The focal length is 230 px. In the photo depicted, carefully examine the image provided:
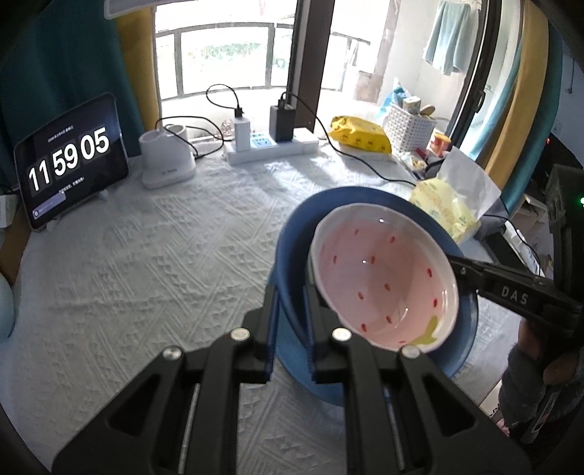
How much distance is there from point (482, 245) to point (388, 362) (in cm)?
40.6

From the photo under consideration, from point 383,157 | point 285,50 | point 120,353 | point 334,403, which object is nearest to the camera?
point 334,403

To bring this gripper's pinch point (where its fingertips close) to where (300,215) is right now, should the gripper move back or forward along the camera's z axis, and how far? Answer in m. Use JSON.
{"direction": "forward", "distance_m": 0.021}

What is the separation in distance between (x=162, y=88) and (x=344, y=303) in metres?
2.01

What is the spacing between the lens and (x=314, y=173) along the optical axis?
0.39 m

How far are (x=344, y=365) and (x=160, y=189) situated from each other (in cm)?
36.5

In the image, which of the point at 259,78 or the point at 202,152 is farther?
the point at 259,78

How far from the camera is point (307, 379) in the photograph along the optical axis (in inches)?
5.75

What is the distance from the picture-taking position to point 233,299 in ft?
0.73

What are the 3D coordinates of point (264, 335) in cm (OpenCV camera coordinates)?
(-1.0, 3.8, 7.9)

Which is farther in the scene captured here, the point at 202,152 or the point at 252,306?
the point at 202,152

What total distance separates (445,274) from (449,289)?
0.01 m

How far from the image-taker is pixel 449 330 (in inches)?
4.16

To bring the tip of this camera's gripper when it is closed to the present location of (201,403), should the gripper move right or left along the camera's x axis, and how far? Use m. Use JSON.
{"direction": "left", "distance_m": 0.025}

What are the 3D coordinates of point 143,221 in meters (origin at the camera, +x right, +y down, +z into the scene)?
(-0.214, -0.022, 0.274)

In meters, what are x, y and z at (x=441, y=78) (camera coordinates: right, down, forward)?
(1.310, -1.364, 1.233)

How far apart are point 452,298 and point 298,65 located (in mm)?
557

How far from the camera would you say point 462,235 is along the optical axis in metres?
0.26

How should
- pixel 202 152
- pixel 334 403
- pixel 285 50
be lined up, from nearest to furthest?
pixel 334 403 < pixel 202 152 < pixel 285 50

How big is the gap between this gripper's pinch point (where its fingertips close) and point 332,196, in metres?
0.09

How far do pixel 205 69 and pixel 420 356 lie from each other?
6.696ft

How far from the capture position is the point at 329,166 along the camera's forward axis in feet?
1.34

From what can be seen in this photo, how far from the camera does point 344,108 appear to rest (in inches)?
68.08

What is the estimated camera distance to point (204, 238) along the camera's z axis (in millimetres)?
270

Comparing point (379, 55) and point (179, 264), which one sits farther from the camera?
point (379, 55)

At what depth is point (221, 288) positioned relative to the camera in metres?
0.23

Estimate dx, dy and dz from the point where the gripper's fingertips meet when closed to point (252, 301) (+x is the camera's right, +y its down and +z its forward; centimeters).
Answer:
(-3.9, 3.3, 9.4)
